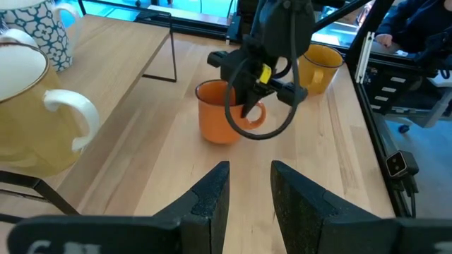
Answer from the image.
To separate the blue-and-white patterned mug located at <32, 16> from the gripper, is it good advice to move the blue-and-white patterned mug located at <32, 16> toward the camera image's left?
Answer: yes
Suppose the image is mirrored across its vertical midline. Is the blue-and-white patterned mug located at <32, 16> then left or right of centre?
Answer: right
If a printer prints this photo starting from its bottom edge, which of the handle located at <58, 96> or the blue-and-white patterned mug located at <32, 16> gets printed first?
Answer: the handle
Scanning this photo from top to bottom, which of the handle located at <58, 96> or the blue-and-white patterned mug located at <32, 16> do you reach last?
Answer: the handle
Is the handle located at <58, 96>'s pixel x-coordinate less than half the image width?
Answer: yes
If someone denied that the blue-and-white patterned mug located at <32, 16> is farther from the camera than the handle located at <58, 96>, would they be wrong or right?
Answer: wrong
